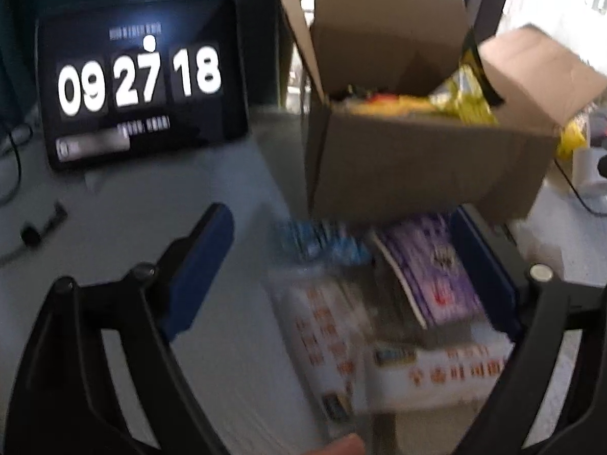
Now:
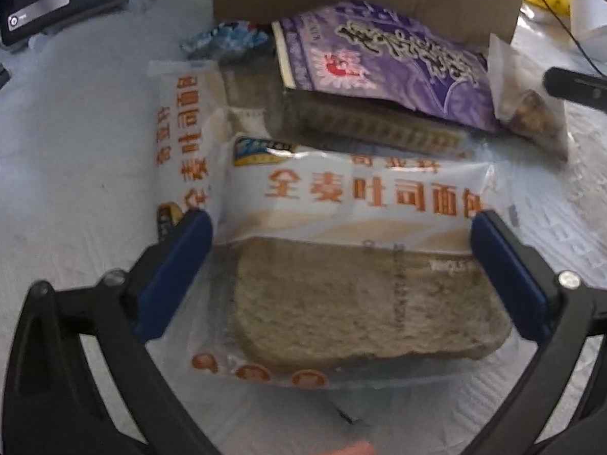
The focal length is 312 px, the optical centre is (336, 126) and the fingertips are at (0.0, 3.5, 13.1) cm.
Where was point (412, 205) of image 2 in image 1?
[478, 374]
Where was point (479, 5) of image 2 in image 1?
[512, 195]
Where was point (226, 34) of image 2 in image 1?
[333, 244]
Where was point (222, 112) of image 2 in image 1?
[355, 326]
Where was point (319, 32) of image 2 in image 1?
[422, 265]
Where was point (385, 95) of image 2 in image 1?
[466, 312]
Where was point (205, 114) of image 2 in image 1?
[342, 327]
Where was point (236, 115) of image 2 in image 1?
[364, 327]
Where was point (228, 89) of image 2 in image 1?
[349, 301]
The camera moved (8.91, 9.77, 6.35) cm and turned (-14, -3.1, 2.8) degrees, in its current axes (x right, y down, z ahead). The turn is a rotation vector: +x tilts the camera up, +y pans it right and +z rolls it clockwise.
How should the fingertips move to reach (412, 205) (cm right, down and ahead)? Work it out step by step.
Match in image 1: (478, 374)
Lens distortion: too large to triangulate
Estimated depth: about 11.5 cm
Right of the camera = (x - centre x) * depth / focal length = (412 - 336) * 11.5 / 312 = 2.8 cm
Down from the camera = (y - centre y) * depth / focal length = (205 - 126) * 11.5 / 312 = 2.9 cm
From the fingertips = (right, down, depth) - fingertips = (2.8, 2.9, 11.5) - (0.0, 3.5, 13.1) = (2.8, -0.6, -1.6) cm
Is that point where the fingertips would close? maybe
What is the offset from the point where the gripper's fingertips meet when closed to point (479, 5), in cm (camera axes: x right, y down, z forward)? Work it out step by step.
Match in image 1: (512, 195)
Lens distortion: too large to triangulate
Estimated depth: about 23.0 cm
Right of the camera: about 12.1 cm
Down from the camera: about -10.2 cm
From the fingertips = (right, down, depth) - fingertips = (12.1, -10.2, 23.0) - (0.0, 3.5, 13.1) = (12.1, -13.7, 9.9) cm
Is that point where the fingertips would close? no
